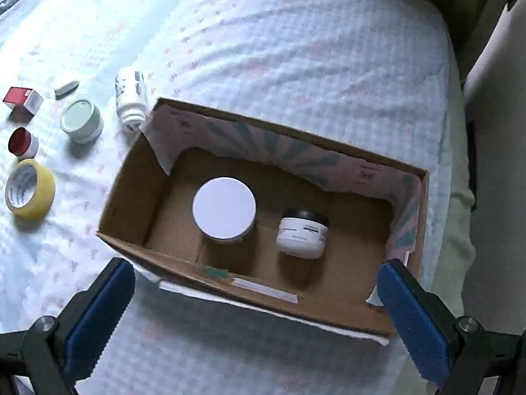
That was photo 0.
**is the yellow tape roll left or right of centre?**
left

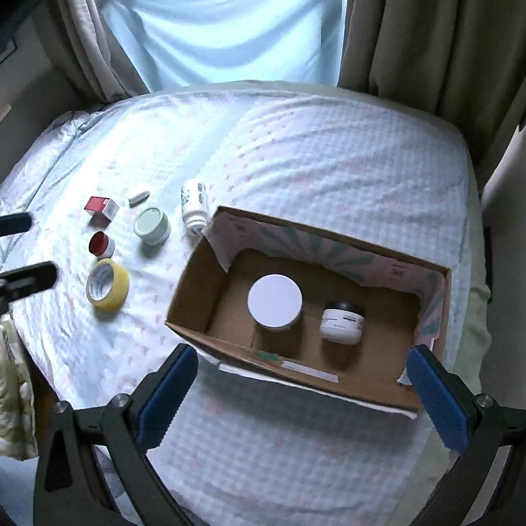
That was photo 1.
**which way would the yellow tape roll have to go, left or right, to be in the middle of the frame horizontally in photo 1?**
right

